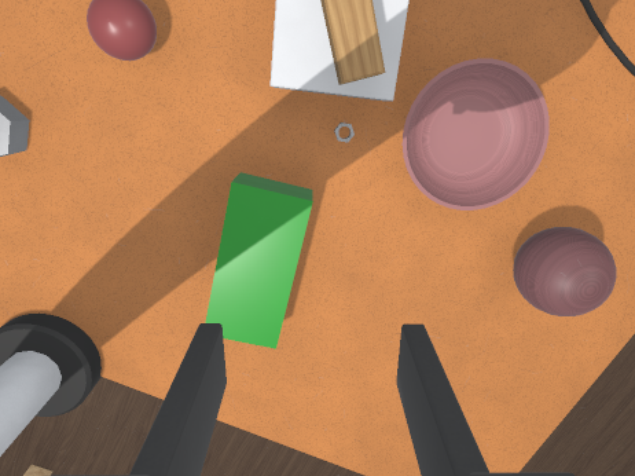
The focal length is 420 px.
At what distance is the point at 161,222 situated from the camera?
325mm

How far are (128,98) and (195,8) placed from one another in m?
0.077

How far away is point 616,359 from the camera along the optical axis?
3.904 ft

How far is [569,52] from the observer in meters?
0.293

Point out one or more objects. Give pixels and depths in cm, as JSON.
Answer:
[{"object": "ball", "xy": [121, 25], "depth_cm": 24.7}, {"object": "box", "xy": [311, 40], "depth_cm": 24.8}, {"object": "bowl", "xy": [476, 134], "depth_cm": 30.5}, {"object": "block", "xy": [257, 257], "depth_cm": 29.5}, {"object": "nut", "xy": [351, 134], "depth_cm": 30.1}]

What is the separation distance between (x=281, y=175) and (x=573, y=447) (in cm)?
145.7

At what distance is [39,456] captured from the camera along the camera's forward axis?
4.096 ft

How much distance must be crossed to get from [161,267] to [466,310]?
257 millimetres

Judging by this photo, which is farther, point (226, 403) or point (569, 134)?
point (226, 403)

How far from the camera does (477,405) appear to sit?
1.269 ft

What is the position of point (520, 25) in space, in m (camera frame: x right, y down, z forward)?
(0.140, -0.147, 0.287)

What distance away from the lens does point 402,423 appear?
391 millimetres

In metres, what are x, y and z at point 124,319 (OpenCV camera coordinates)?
(-0.162, 0.068, 0.351)

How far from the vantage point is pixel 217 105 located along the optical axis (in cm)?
29.9

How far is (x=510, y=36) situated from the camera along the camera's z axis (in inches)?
11.38

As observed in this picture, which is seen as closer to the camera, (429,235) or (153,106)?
(153,106)

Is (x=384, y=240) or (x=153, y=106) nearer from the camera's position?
(x=153, y=106)

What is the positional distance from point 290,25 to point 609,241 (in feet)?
0.984
